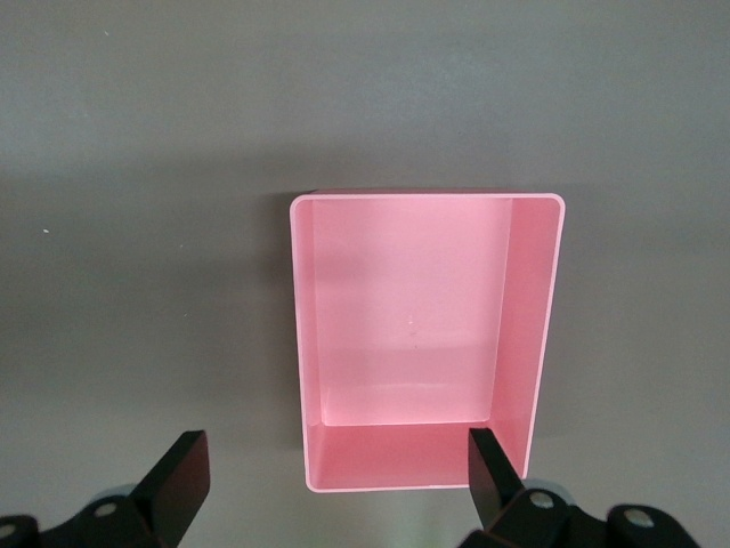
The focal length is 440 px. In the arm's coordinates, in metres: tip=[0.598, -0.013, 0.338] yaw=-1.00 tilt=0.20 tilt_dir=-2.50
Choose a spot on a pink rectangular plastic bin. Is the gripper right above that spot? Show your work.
Pink rectangular plastic bin: pixel (424, 288)
Going straight down, the gripper lands at: (349, 235)
Offset right in the picture ≈ 0.085 m
Offset up in the picture ≈ -0.064 m
Picture right, in the arm's axes = (cos(yaw), sin(yaw)) = (cos(-1.00), sin(-1.00)) = (0.540, -0.841)
Picture up, in the arm's axes = (-sin(yaw), cos(yaw)) = (0.841, 0.540)
Move = offset right · picture right + offset up · picture up = 0.085 · (0.540, -0.841) + (-0.064) · (0.841, 0.540) = (-0.008, -0.106) m
Target = tip + move = (0.598, -0.013) + (-0.008, -0.106) = (0.590, -0.119) m
Distance to move = √((-0.008)² + (-0.106)²) = 0.106 m
Lined up (within 0.02 m)? 0.106 ≥ 0.02, so no
